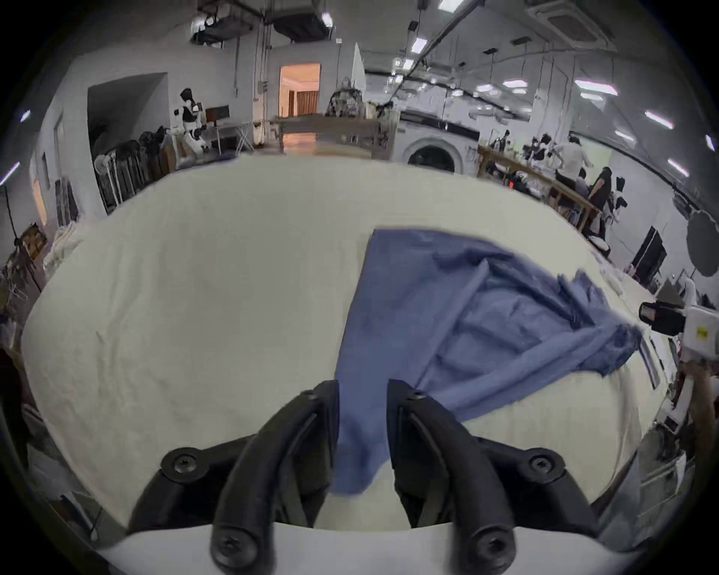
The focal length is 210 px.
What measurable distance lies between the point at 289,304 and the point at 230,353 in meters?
0.085

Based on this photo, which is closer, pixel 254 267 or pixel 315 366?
pixel 315 366

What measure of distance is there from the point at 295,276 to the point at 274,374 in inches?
5.12

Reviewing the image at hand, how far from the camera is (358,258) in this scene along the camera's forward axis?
0.999ft

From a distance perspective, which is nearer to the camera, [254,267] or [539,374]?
[539,374]

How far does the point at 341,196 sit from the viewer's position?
46.4 centimetres

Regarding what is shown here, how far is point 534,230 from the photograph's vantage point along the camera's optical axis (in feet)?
1.729

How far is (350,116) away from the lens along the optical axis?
1.222 metres

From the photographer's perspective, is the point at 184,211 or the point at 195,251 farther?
the point at 184,211

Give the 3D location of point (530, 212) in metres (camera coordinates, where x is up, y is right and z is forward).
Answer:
(0.318, 0.715, 0.673)

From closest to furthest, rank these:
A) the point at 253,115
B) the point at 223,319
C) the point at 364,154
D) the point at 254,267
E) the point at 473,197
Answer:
the point at 223,319, the point at 254,267, the point at 473,197, the point at 364,154, the point at 253,115

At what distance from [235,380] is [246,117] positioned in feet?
21.024

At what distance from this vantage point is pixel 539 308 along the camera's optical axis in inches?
10.00

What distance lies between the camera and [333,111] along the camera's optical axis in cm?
122.6

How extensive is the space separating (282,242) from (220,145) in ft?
18.311

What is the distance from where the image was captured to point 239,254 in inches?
10.99

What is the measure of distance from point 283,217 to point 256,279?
16.4 cm

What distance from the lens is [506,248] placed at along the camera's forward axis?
39.2 centimetres

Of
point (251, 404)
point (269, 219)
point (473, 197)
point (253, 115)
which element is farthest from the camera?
point (253, 115)

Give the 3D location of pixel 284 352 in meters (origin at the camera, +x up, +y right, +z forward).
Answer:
(-0.063, -0.074, 0.193)

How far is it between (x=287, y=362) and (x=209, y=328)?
0.099 metres

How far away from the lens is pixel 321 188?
0.494 metres

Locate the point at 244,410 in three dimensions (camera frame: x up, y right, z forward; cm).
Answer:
(-10.7, -10.1, 14.9)
